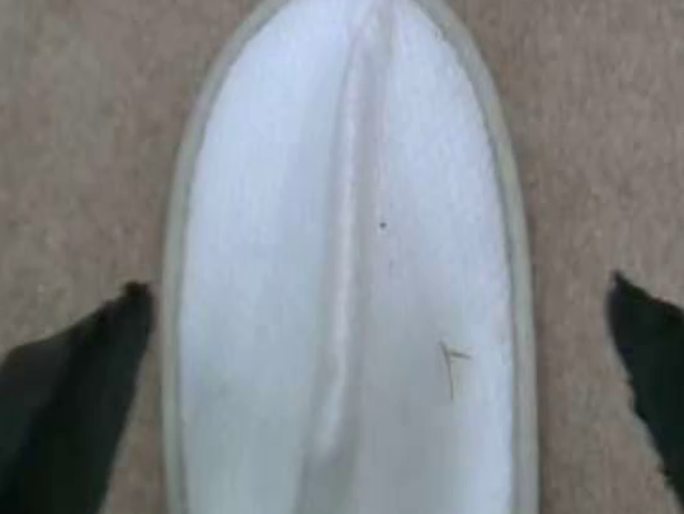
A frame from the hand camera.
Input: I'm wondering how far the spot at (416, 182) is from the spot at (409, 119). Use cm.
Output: Best guess: 1.5 centimeters.
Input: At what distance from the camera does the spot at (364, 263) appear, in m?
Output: Its depth is about 0.168 meters.
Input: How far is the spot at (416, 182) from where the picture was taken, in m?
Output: I'd say 0.174 meters.
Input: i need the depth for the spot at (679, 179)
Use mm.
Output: About 190 millimeters.
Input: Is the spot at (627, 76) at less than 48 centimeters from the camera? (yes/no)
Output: yes
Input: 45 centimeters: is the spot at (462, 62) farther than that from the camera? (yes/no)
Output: no
